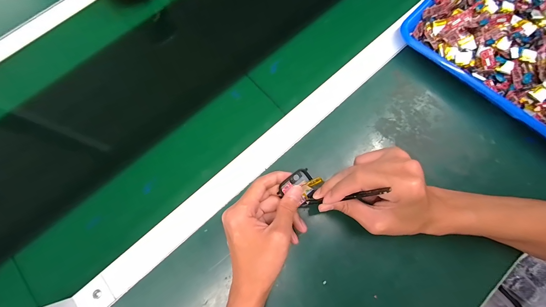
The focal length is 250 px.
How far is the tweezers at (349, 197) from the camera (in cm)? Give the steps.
Edge pixels: (303, 203), (390, 190)
Physical span across the view ≈ 9.4 cm
Span in pixels = √((390 - 303)² + (203 - 190)²) = 88 px
Distance = focal length · physical span / span in pixels = 250 · 9.4 / 88 = 26.7 cm
